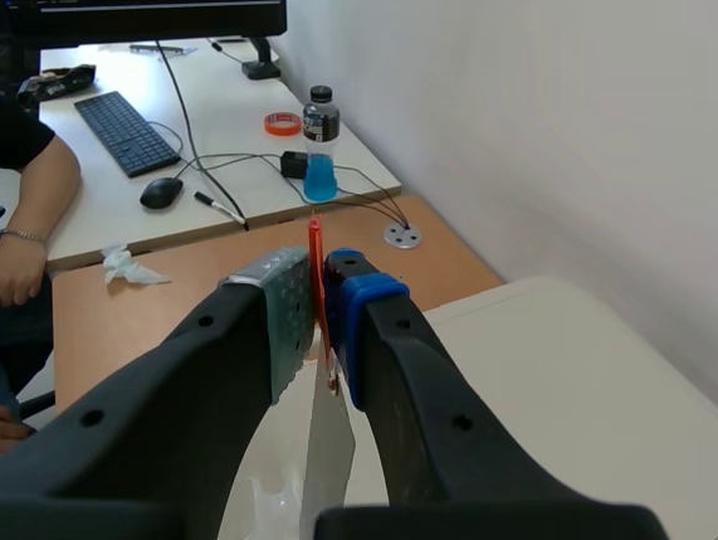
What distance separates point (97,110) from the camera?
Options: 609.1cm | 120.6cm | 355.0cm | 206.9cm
120.6cm
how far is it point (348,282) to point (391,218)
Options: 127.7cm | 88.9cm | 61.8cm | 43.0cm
88.9cm
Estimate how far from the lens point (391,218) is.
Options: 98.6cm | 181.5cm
98.6cm
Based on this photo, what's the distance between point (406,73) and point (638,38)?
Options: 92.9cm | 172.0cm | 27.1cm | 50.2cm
50.2cm
